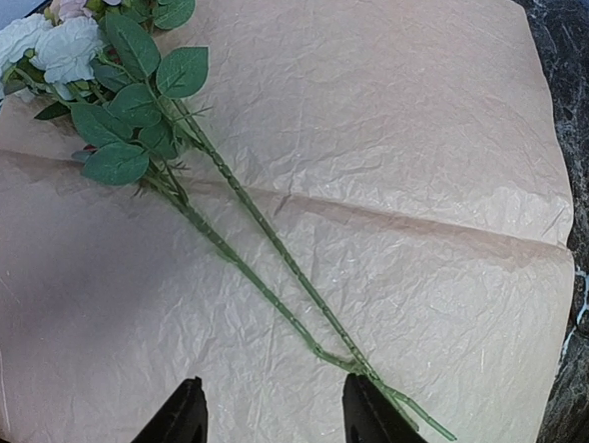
Prompt: Relative to the gripper, is the paper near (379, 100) on the left?
[A] No
[B] Yes
Response: A

Prompt: Still short of the paper after the jaws advance 0.46 m straight ahead?
[A] Yes
[B] No
Response: B

Prompt: In the robot's wrist image, does the tool tip move up or down to aim at the paper?
[A] up
[B] down
Response: A

